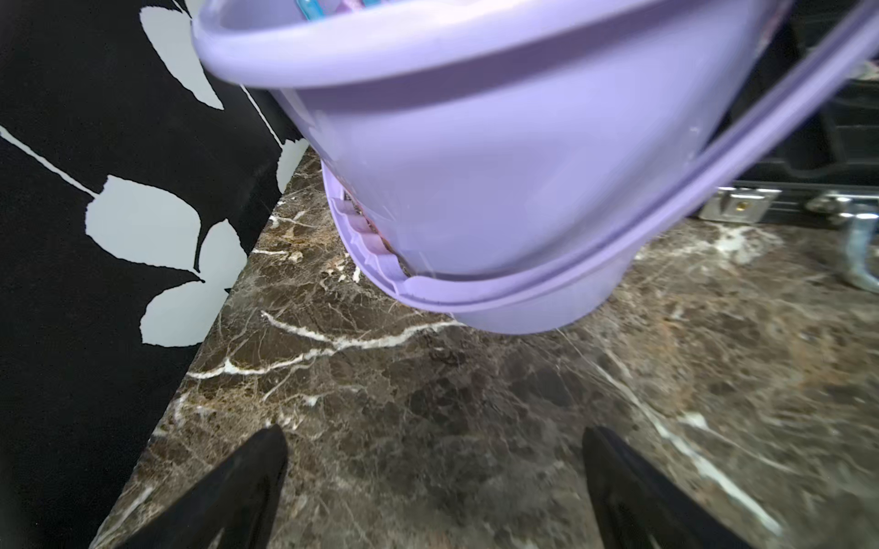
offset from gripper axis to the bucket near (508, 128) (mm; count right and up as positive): [18, 82]
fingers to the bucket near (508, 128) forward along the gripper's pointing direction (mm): 18
